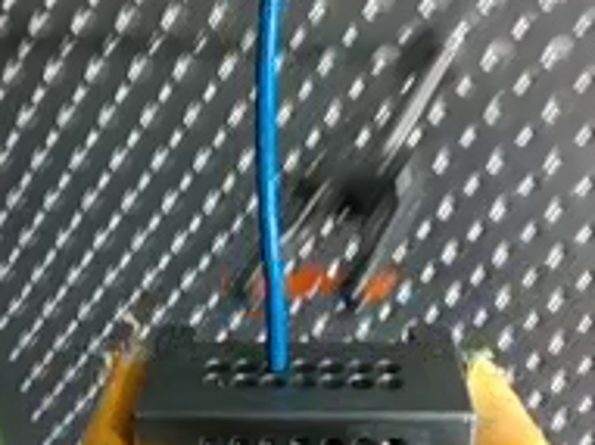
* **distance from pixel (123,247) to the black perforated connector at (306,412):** 32.2cm
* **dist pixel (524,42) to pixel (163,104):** 14.4cm
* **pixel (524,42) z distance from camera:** 32.3cm
